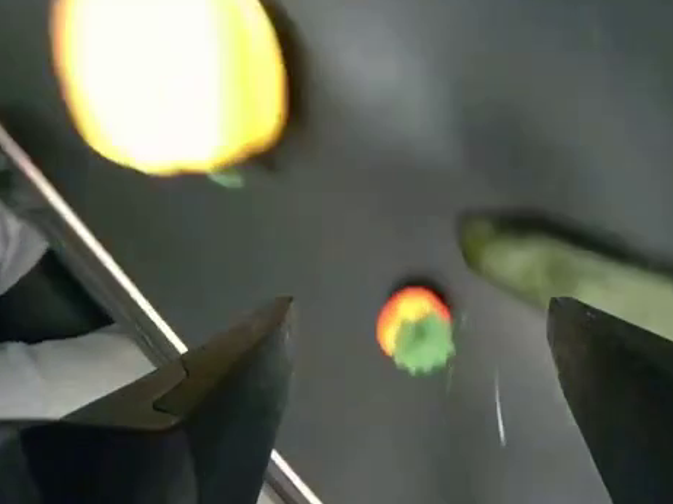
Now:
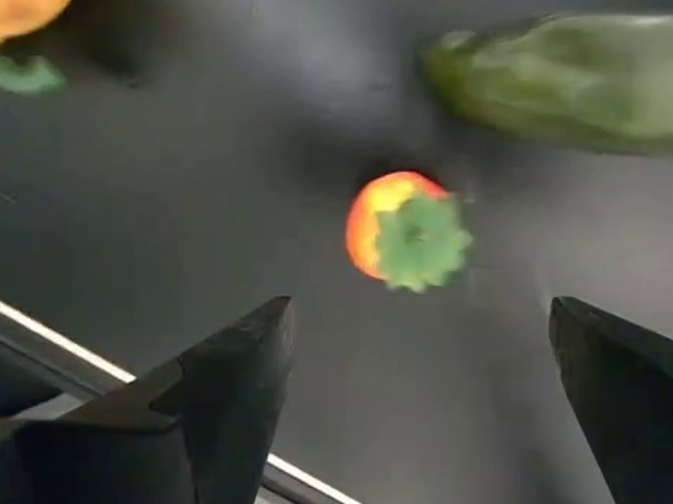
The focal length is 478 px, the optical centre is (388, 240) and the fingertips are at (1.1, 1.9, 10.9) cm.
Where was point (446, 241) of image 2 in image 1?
[438, 347]
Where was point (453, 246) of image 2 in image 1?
[442, 352]
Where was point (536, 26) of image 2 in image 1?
[529, 242]
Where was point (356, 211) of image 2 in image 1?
[388, 310]
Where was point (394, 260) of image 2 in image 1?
[403, 349]
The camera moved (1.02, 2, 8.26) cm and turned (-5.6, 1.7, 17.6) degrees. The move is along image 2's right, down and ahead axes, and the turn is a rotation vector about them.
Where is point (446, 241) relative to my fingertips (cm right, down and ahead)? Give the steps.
In image 1: (438, 347)
Lens distortion: small
With the camera's turn undone = (438, 347) rotated by (5.6, -1.7, -17.6) degrees = (446, 282)
Parallax in y = 282 - 241 = 41 px
Pixels from centre = 282 - 240 = 42 px
Depth = (focal length × move down - pixels from centre × move ahead) / parallax = (478 × 2 - 42 × 8.26) / 41 = (956 - 346.92) / 41 = 609.08 / 41 = 14.9 cm
Right of the camera = (x - centre x) × depth / focal length = (446 - 388) × 14.9 / 478 = 1.8 cm
Down from the camera = (y - centre y) × depth / focal length = (241 - 240) × 14.9 / 478 = 0.0 cm
Offset = (right, down, depth) - fingertips = (1.8, 0.0, 14.9) - (1.1, 1.9, 10.9) = (0.7, -1.9, 4.0) cm
Is that point where the fingertips would close? no
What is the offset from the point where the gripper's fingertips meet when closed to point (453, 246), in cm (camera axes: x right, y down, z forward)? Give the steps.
In image 1: (442, 352)
Lens distortion: small
With the camera's turn undone = (442, 352) rotated by (5.6, -1.7, -17.6) degrees = (451, 285)
Parallax in y = 285 - 246 = 39 px
Pixels from centre = 285 - 240 = 45 px
Depth = (focal length × move down - pixels from centre × move ahead) / parallax = (478 × 2 - 45 × 8.26) / 39 = (956 - 371.7) / 39 = 584.3 / 39 = 15.0 cm
Right of the camera = (x - centre x) × depth / focal length = (453 - 388) × 15.0 / 478 = 2.0 cm
Down from the camera = (y - centre y) × depth / focal length = (246 - 240) × 15.0 / 478 = 0.2 cm
Offset = (right, down, depth) - fingertips = (2.0, 0.2, 15.0) - (1.1, 1.9, 10.9) = (0.9, -1.7, 4.1) cm
Is that point where the fingertips would close? no
